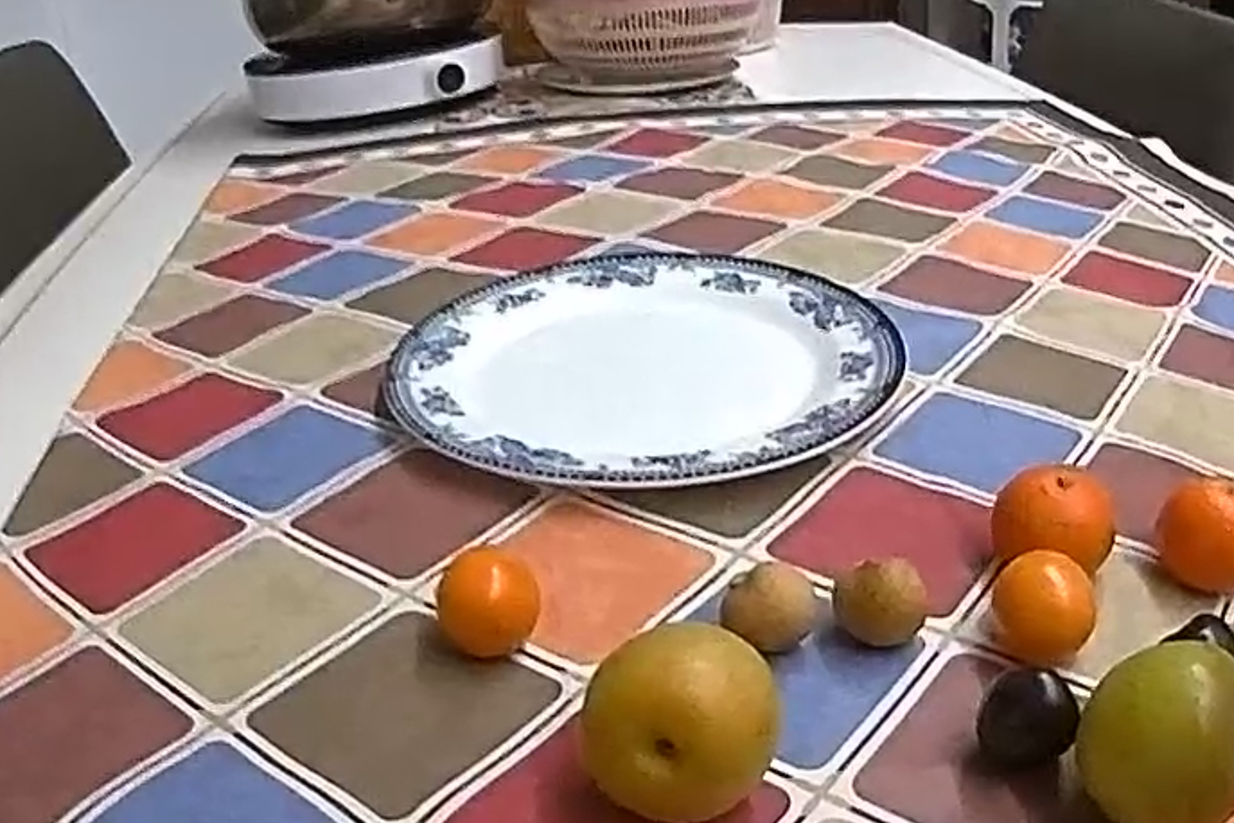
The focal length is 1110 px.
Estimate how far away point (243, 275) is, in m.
0.640
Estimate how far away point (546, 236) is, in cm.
63.4
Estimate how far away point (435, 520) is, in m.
0.394
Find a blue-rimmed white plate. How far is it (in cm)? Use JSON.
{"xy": [599, 371], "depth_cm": 47.1}
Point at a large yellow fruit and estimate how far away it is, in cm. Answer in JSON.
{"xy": [678, 728], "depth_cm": 24.4}
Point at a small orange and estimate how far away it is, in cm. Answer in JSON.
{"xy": [489, 597], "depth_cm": 31.5}
